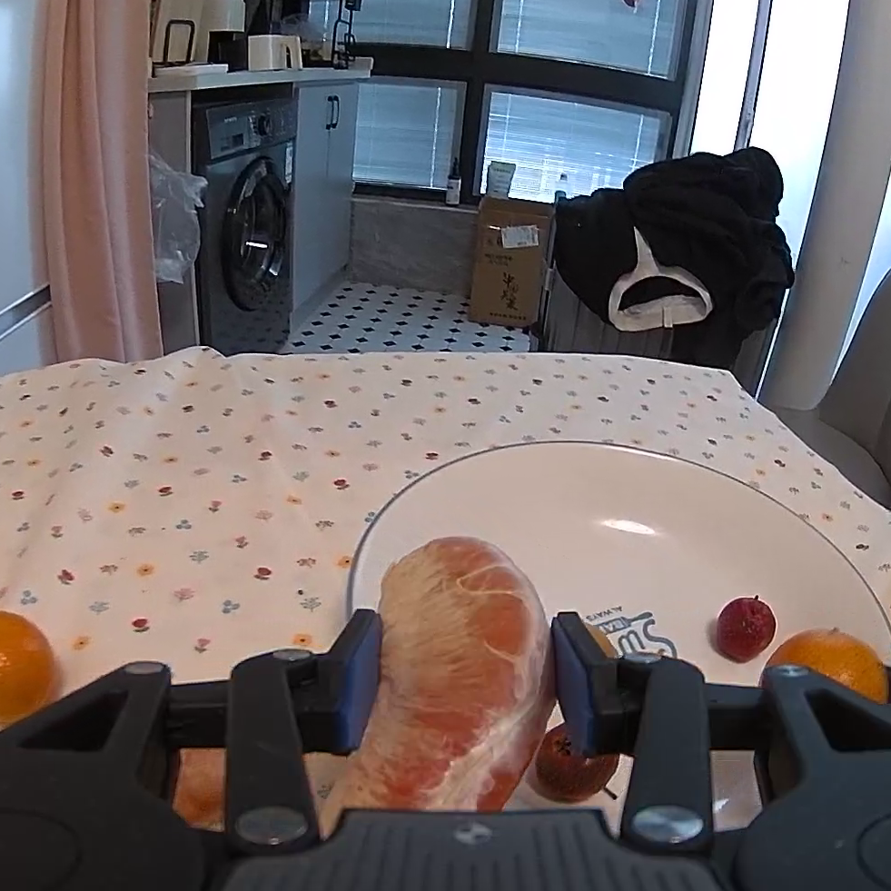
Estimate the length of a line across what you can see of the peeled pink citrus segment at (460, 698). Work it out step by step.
Actual size ~ 3.2 cm
Edge pixels: (381, 677), (546, 721)
Size in the image = sqrt((546 - 381)**2 + (721 - 677)**2) = 171 px
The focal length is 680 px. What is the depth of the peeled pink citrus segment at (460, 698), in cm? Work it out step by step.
Distance from the camera = focal length * actual size / size in the image = 680 * 3.2 / 171 = 12.7 cm
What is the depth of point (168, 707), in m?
0.085
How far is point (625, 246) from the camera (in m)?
1.076
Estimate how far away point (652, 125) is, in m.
2.354
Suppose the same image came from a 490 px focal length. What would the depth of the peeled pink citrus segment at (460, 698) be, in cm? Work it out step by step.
Distance from the camera = focal length * actual size / size in the image = 490 * 3.2 / 171 = 9.2 cm
